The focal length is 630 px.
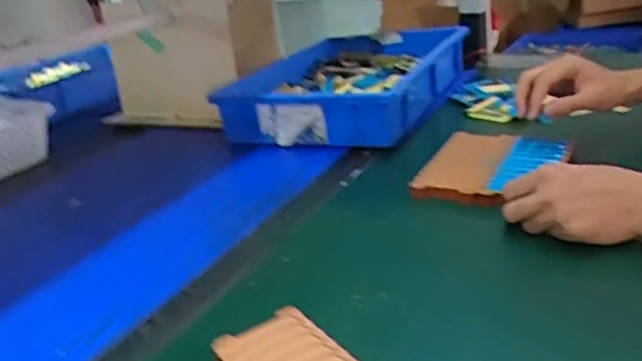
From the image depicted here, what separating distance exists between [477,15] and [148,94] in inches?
24.16

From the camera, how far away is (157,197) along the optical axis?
0.837m

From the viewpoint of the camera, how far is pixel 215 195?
32.83 inches

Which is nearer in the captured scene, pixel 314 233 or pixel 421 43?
pixel 314 233

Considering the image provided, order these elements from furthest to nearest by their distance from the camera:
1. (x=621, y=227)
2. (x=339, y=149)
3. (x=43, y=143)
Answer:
(x=43, y=143), (x=339, y=149), (x=621, y=227)

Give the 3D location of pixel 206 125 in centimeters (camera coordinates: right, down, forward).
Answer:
(-18.4, -8.8, 101.2)

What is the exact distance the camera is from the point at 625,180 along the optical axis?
561 millimetres

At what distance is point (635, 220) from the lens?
54.4cm

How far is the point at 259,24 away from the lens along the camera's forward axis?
1.094 meters

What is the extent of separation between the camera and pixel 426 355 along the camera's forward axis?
0.734 metres

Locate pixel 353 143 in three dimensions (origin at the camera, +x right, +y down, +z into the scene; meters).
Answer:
(0.043, -0.048, 0.822)

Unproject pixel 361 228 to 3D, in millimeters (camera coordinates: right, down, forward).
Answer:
(46, 54, 713)

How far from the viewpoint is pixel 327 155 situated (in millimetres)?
842

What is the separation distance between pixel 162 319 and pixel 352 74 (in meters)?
0.663

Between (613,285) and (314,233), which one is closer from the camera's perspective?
(613,285)

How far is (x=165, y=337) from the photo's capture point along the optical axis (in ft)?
1.672

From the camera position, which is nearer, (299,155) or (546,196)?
(546,196)

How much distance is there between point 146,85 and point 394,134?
0.462 meters

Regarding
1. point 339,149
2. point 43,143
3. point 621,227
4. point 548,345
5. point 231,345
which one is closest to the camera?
point 231,345

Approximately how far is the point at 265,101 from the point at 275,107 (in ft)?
0.049

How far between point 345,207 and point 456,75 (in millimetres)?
428

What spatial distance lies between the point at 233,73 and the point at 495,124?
1.304ft

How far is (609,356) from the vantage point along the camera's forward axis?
2.192ft
